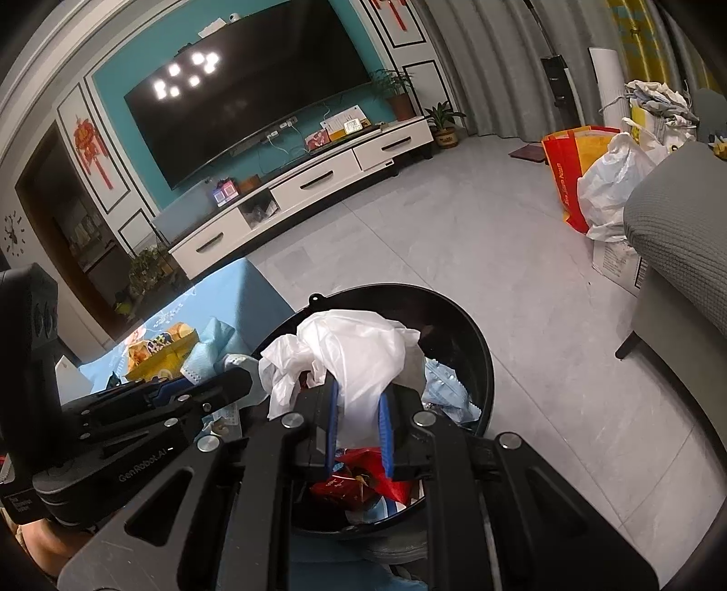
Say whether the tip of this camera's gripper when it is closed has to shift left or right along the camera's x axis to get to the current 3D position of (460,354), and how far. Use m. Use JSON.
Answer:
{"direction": "right", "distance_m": 0.082}

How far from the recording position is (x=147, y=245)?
175.9 centimetres

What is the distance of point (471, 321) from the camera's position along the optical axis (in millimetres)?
184

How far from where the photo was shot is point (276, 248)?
1.700m

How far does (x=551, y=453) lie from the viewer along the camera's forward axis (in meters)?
0.375

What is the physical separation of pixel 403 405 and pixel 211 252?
1956mm

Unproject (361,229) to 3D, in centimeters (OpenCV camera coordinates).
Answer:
(0.5, -33.6, 140.7)

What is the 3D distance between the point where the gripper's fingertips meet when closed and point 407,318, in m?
0.131

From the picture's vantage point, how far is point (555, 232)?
802 mm

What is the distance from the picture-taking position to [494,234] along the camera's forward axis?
0.942 meters

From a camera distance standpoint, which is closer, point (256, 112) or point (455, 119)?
point (256, 112)

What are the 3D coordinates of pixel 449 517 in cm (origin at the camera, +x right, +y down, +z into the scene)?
(1.8, 4.5, 4.1)

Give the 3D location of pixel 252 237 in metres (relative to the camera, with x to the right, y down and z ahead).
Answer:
(-0.721, -0.392, 1.757)

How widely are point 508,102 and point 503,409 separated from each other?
2.093 meters

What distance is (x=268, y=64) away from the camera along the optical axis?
137.6cm

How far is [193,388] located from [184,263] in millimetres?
1947

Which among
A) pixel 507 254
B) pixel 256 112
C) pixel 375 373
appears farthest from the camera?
pixel 256 112

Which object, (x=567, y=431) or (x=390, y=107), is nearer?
(x=567, y=431)

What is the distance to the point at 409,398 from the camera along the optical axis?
91 mm

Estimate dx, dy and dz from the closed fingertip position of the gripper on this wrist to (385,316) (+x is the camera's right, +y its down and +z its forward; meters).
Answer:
(0.023, -0.017, 0.135)

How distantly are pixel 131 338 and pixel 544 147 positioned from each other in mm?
1346

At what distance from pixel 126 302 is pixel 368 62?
3.581 m

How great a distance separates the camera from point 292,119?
66.22 inches

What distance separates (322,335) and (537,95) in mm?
2076

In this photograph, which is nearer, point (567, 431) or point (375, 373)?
point (375, 373)

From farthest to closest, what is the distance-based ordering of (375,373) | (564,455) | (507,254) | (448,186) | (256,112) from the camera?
(256,112) > (448,186) > (507,254) > (564,455) > (375,373)

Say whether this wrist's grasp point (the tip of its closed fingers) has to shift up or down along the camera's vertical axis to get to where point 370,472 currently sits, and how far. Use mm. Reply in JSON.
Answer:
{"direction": "down", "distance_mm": 124}
